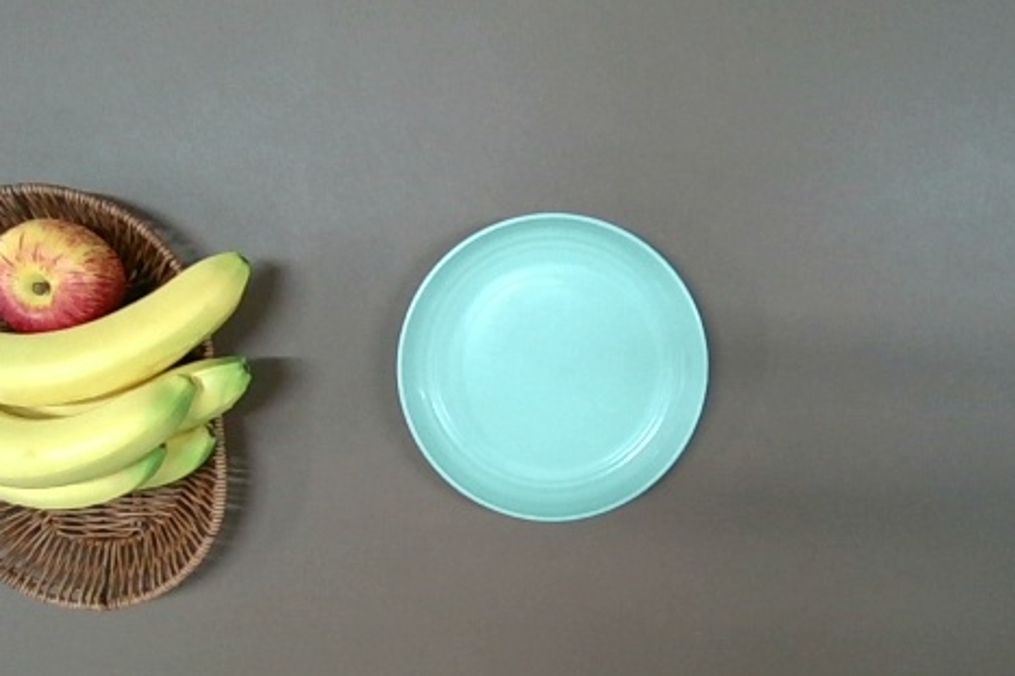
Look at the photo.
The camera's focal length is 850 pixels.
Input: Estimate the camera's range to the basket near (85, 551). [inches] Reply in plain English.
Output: The camera is separated from the basket near (85, 551) by 23.2 in.
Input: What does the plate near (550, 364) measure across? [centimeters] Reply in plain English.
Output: Width-wise, the plate near (550, 364) comes in at 20.2 cm.
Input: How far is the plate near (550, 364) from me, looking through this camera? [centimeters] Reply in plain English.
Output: The plate near (550, 364) lies at roughly 56.2 cm from the camera.
